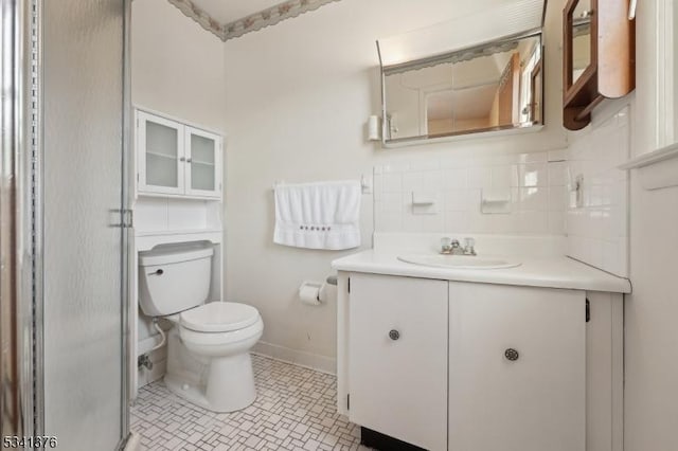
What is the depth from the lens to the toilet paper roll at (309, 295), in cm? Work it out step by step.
Edge pixels: (309, 282), (309, 304)
Physical span across the view ≈ 13.4 cm
Apparent span = 304 - 282 = 22 px
Focal length ≈ 290 px
Depth = focal length · physical span / apparent span = 290 · 13.4 / 22 = 176.6 cm
